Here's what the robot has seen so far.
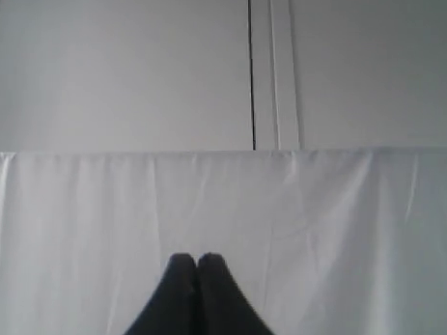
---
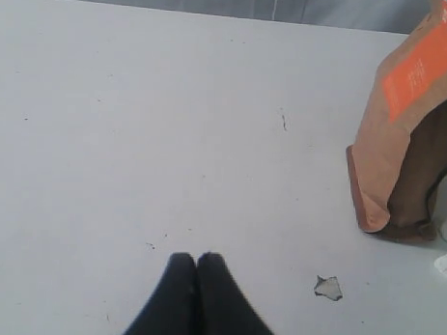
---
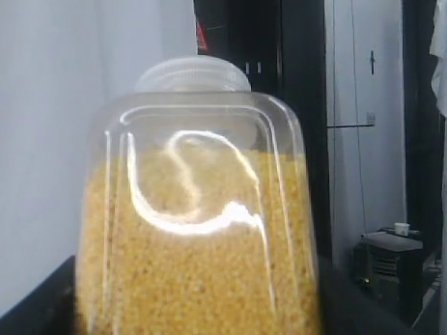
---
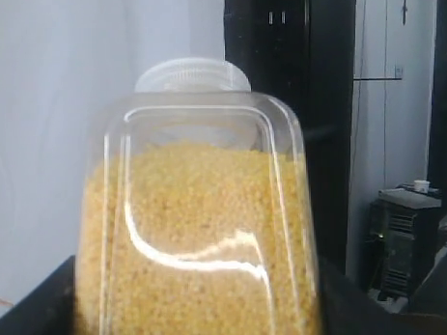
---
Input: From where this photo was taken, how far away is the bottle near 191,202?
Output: 4.1 inches
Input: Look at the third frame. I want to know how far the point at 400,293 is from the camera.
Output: 91.5 inches
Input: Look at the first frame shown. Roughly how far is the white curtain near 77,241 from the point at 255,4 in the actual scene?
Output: 21.5 inches
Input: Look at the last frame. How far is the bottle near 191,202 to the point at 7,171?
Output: 17.4 inches
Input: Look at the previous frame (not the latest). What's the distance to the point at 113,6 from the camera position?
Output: 25.0 inches
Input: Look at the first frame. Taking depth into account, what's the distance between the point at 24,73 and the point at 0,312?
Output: 17.8 inches
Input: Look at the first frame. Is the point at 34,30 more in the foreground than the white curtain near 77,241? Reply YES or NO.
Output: NO
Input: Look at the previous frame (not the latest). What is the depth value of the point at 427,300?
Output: 107.5 inches
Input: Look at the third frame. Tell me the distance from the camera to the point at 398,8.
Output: 126.4 inches
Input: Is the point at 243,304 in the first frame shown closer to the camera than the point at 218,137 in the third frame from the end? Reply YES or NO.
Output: YES
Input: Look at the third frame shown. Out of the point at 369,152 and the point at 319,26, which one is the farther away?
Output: The point at 369,152
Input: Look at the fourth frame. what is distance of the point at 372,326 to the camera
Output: 3.2 inches
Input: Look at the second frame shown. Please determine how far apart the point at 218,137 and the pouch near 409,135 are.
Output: 7.9 inches
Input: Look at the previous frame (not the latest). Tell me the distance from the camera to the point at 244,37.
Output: 92.1 inches
